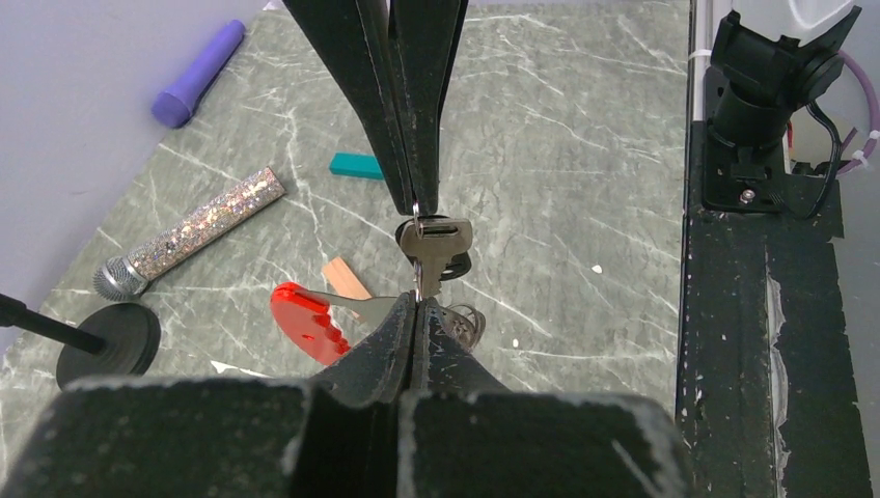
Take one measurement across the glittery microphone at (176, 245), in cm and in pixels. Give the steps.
True size: about 23.0 cm
Opposite edges: (97, 293), (280, 184)
Apparent size = sqrt((280 - 97)^2 + (293 - 184)^2) = 213 px
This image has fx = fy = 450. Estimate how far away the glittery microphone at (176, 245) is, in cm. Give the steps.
Distance from the camera = focal length * true size / apparent size = 450 * 23.0 / 213 = 48.6 cm
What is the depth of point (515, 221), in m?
0.47
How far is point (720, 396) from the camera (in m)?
0.35
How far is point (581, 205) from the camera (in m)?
0.47
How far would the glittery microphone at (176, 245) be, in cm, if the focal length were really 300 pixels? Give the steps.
Distance from the camera = focal length * true size / apparent size = 300 * 23.0 / 213 = 32.4 cm
